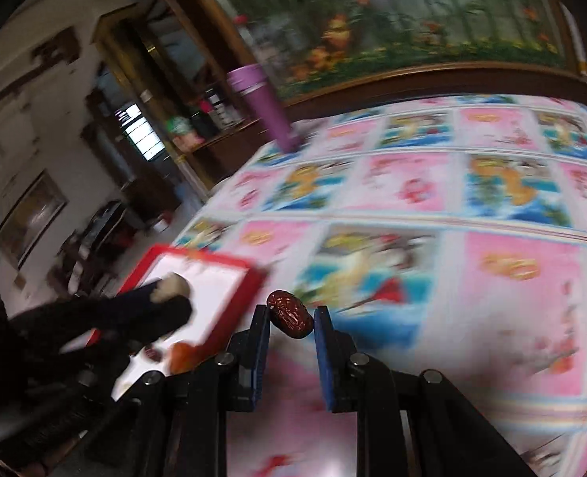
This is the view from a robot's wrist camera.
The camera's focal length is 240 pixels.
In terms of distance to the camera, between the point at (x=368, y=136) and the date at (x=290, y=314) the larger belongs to the point at (x=368, y=136).
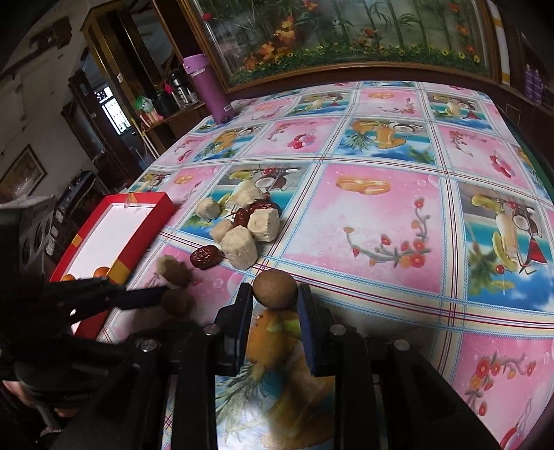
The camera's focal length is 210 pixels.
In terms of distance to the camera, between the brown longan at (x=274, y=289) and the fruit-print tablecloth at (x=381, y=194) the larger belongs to the fruit-print tablecloth.
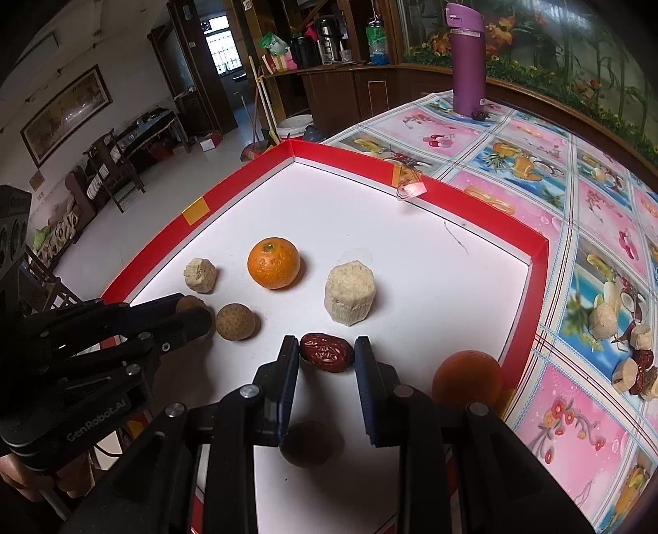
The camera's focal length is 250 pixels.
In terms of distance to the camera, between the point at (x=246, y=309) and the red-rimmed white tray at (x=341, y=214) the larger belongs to the red-rimmed white tray at (x=341, y=214).
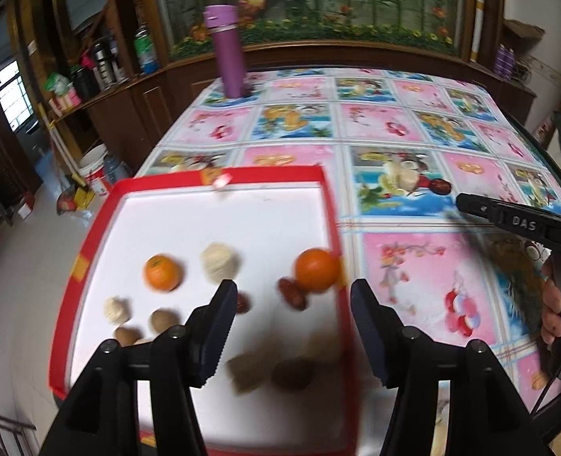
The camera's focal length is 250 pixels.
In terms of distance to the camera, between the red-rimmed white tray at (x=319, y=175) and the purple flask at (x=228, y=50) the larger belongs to the purple flask.
